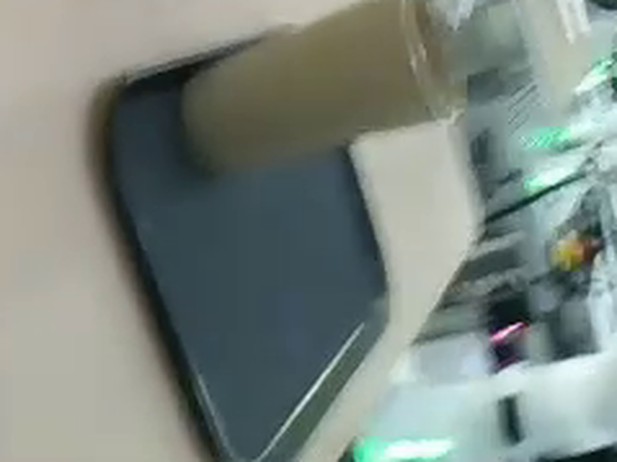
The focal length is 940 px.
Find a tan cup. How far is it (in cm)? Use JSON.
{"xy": [370, 68], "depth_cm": 50.5}
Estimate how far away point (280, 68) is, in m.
0.530
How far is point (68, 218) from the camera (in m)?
0.454
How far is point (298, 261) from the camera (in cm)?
68.3
